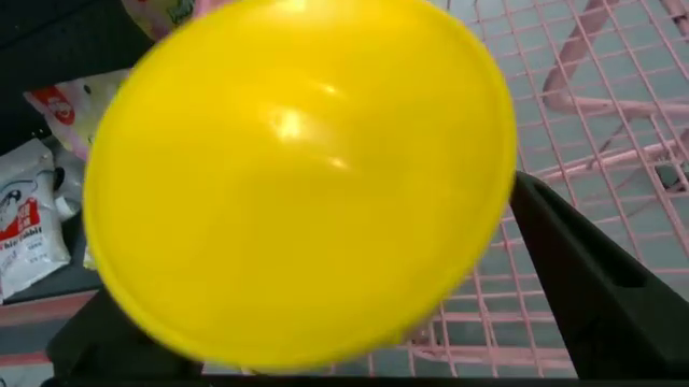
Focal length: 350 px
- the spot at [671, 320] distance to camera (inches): 3
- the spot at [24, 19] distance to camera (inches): 17
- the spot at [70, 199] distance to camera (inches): 21
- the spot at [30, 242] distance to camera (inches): 21
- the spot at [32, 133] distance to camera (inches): 25
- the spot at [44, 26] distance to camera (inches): 18
